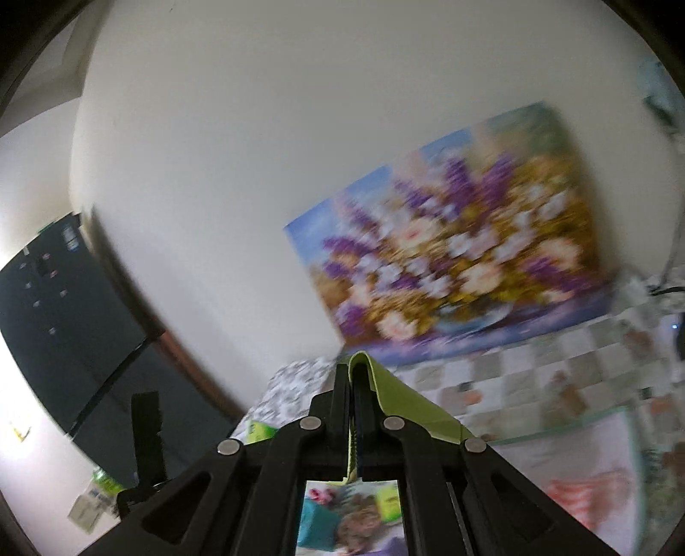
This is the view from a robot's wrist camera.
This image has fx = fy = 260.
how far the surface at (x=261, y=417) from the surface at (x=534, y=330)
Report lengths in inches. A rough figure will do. 29 in
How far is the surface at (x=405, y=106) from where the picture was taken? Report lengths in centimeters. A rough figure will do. 37 cm
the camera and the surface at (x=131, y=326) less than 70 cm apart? no
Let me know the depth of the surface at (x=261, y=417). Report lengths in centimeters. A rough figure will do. 70 cm
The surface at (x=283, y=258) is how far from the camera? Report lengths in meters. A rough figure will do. 0.67 m
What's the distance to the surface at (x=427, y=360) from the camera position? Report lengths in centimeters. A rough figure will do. 54 cm
